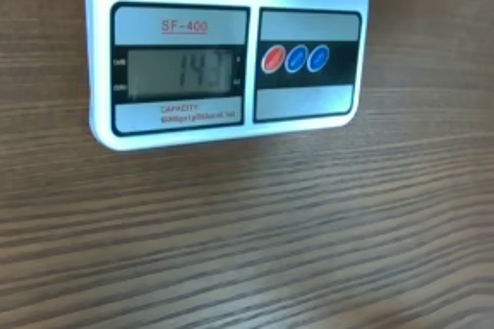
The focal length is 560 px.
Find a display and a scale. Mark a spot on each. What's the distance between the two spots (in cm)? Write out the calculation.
Display: pixel (172, 72), depth ~ 24.2 cm
Scale: pixel (225, 26), depth ~ 25.1 cm
Offset in the image plane ~ 3.2 cm
Depth offset = 25.1 - 24.2 = 0.9 cm
Distance = sqrt(offset in the image plane**2 + depth offset**2) = sqrt(3.2**2 + 0.9**2) = 3.3 cm
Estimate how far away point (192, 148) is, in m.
0.274
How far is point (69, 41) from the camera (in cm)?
23.4
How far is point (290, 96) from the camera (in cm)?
28.3
